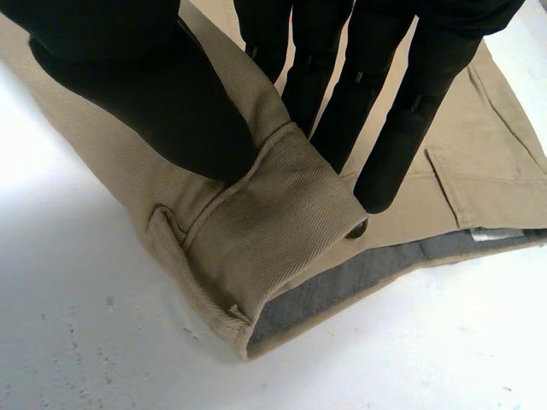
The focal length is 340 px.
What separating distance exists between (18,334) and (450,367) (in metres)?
0.205

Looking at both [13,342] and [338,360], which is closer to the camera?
[13,342]

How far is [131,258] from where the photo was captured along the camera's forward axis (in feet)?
0.443

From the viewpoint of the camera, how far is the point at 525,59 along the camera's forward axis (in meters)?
0.429

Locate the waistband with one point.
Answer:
(281, 213)

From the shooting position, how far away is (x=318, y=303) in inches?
6.52

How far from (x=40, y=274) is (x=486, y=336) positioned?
9.52 inches

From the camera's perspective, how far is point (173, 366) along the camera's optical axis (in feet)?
0.415

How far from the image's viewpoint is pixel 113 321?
0.124m

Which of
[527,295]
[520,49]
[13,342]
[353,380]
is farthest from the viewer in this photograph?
[520,49]

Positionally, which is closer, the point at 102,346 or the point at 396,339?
the point at 102,346

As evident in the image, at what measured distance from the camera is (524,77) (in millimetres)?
401

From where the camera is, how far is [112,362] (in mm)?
119

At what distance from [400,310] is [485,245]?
103mm

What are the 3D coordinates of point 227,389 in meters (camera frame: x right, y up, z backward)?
(-0.017, -0.074, -0.132)

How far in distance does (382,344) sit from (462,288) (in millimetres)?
80

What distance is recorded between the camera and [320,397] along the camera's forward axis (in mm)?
146

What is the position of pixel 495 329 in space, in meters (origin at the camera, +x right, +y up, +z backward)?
(0.144, -0.081, -0.213)
